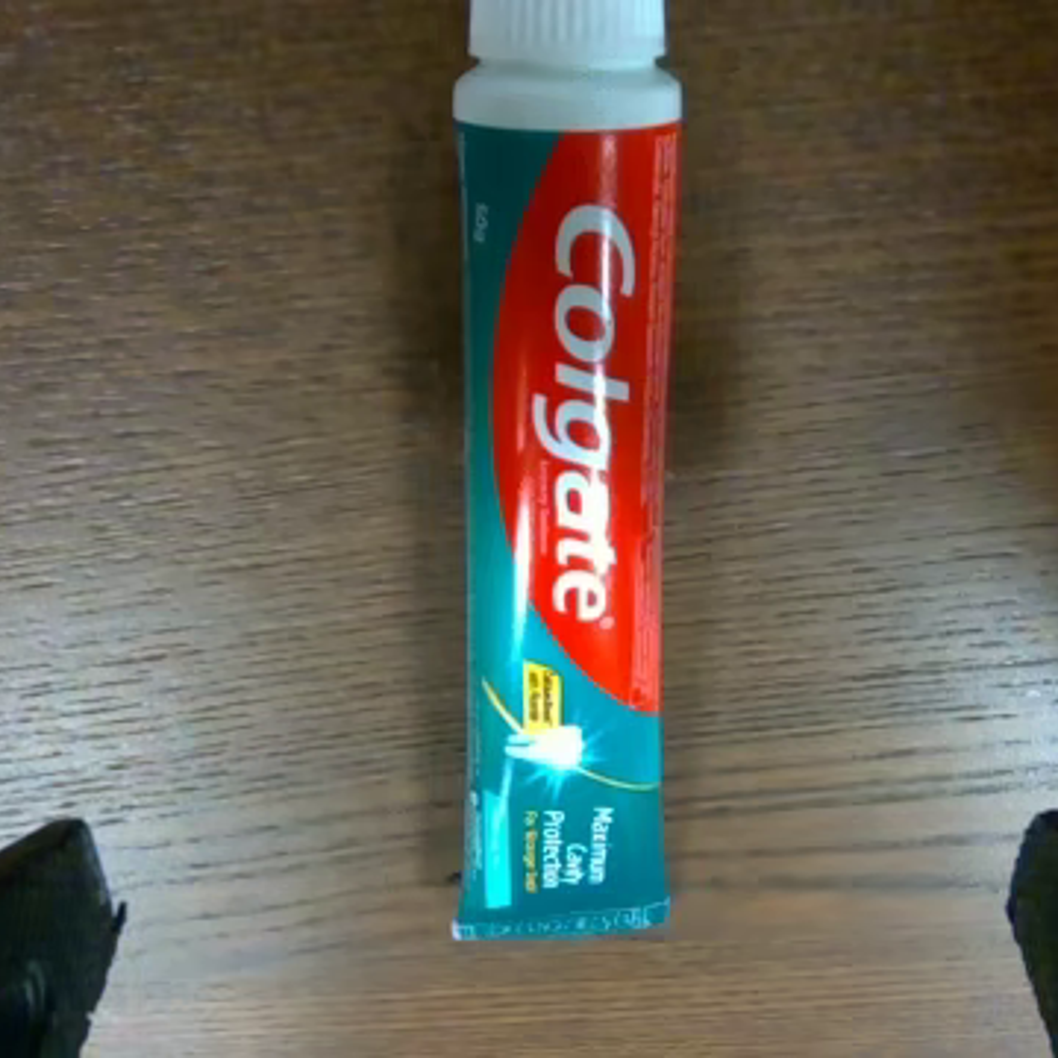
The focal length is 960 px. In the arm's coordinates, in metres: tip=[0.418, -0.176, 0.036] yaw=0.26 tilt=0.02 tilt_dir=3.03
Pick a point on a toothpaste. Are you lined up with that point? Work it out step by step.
Toothpaste: at (565, 104)
Going straight down, the gripper lands at: (568, 713)
Error right in the image ≈ -0.001 m
Error up in the image ≈ 0.069 m
Image right, in the arm's axes = (cos(yaw), sin(yaw)) = (cos(0.26), sin(0.26)) = (0.966, 0.257)
Image up, in the arm's axes = (-sin(yaw), cos(yaw)) = (-0.257, 0.966)
Move = error right × image right + error up × image up = -0.001 × (0.966, 0.257) + 0.069 × (-0.257, 0.966) = (-0.019, 0.066) m
New position = tip + move = (0.418, -0.176) + (-0.019, 0.066) = (0.399, -0.110) m
Distance to move = √((-0.019)² + 0.066²) = 0.069 m
Lined up (within 0.02 m)? 0.069 ≥ 0.02, so no
